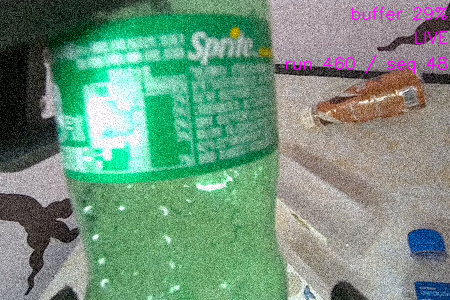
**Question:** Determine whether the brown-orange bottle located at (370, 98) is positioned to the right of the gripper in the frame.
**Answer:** Yes.

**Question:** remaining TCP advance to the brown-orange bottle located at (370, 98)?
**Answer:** Approx. 31.7 centimetres.

